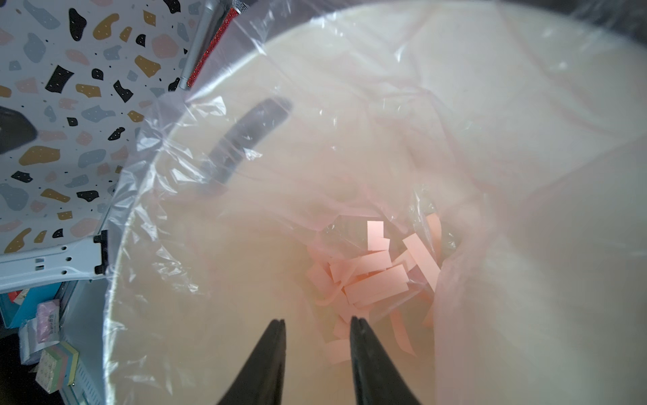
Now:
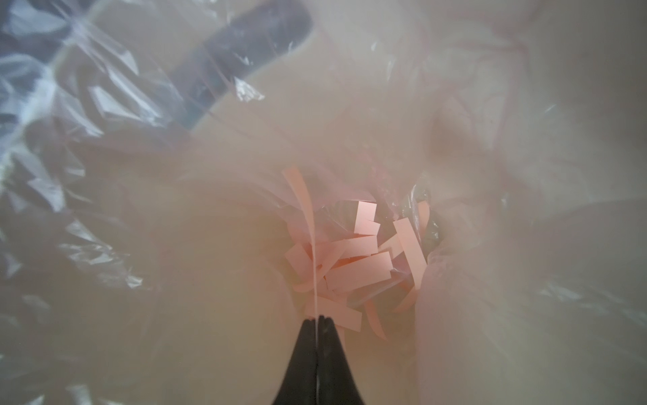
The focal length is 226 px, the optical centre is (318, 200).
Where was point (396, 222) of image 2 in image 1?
[407, 238]
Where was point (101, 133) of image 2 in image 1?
[176, 192]
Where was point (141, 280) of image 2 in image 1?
[197, 287]
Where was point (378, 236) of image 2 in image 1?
[390, 251]
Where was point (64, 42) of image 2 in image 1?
[158, 150]
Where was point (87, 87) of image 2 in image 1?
[169, 170]
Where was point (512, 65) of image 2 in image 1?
[429, 104]
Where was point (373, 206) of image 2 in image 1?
[380, 223]
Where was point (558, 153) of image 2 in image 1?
[489, 156]
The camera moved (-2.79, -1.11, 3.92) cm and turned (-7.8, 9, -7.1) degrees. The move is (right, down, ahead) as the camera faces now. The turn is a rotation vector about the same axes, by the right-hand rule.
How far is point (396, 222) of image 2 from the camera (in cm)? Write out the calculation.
In image 1: (407, 238)
Lens distortion: small
Without the rotation = (407, 238) rotated by (7.8, -9, 7.1) degrees = (364, 214)
Parallax in x = 364 − 396 = -32 px
Pixels from centre = 364 − 318 = 46 px
Depth = (focal length × move right − pixels from centre × move ahead) ÷ parallax = (226 × (-2.79) − 46 × 3.92) ÷ (-32) = (-630.54 − 180.32) ÷ (-32) = -810.86 ÷ (-32) = 25.3 cm
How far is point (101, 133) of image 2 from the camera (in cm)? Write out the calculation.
In image 1: (176, 192)
Lens distortion: small
Without the rotation = (176, 192) rotated by (7.8, -9, 7.1) degrees = (121, 135)
Parallax in x = 121 − 101 = 20 px
Pixels from centre = 121 − 318 = -197 px
Depth = (focal length × move right − pixels from centre × move ahead) ÷ parallax = (226 × (-2.79) − (-197) × 3.92) ÷ 20 = (-630.54 − (-772.24)) ÷ 20 = 141.7 ÷ 20 = 7.1 cm
